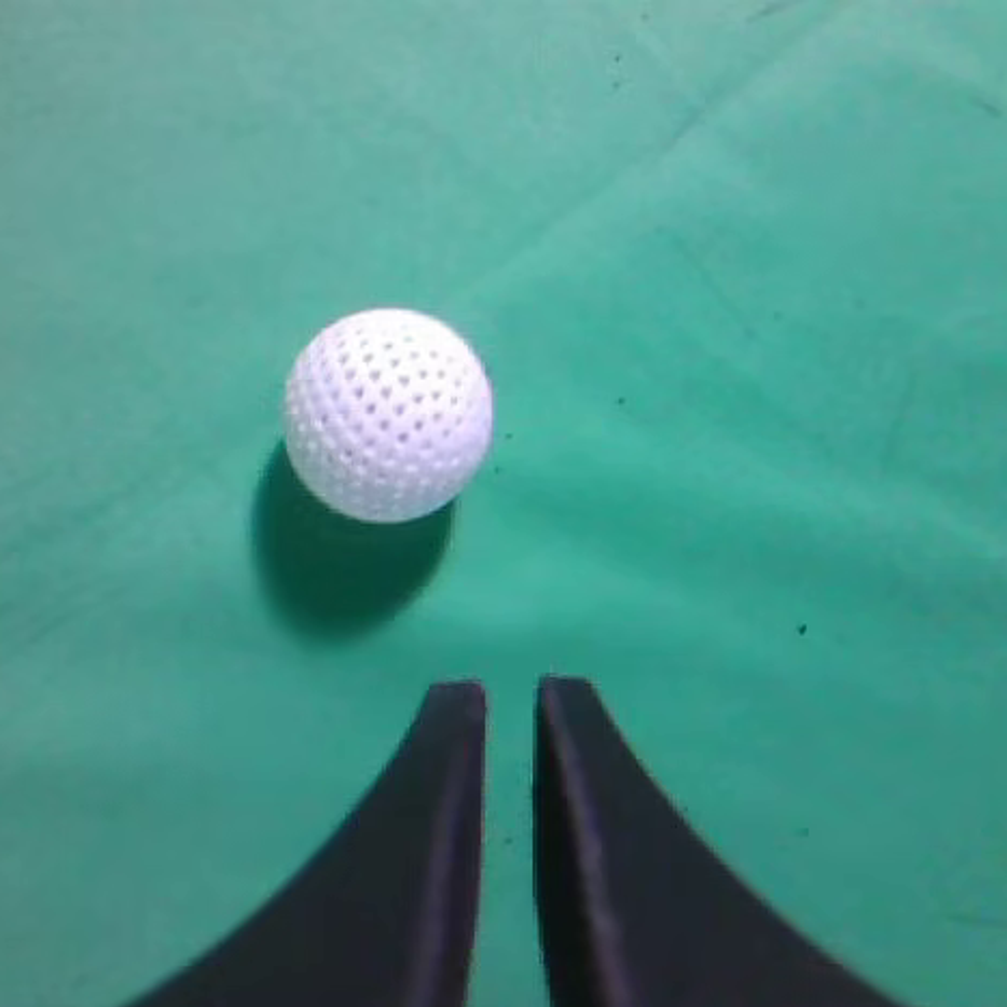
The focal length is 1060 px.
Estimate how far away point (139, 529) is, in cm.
20.7
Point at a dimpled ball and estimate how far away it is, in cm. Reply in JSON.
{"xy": [391, 397], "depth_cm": 17.6}
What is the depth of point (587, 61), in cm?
23.1
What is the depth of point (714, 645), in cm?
22.0
